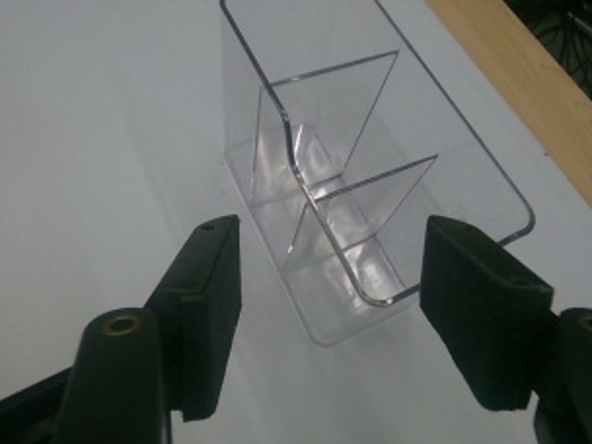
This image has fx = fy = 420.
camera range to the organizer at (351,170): 9.4 inches
